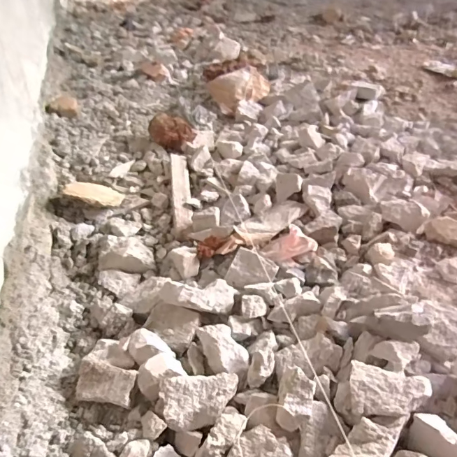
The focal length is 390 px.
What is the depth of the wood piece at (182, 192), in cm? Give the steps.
Edge pixels: (177, 154), (183, 230)
Real size ≈ 16.6 cm
Size in pixels = √((183 − 177)² + (230 − 154)²) = 76 px
Depth = focal length × real size / size in pixels = 390 × 16.6 / 76 = 85.2 cm
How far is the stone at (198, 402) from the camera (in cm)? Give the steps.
Edge pixels: (159, 393), (235, 393)
Real size ≈ 9.4 cm
Size in pixels = 235 − 159 = 76 px
Depth = focal length × real size / size in pixels = 390 × 9.4 / 76 = 48.2 cm
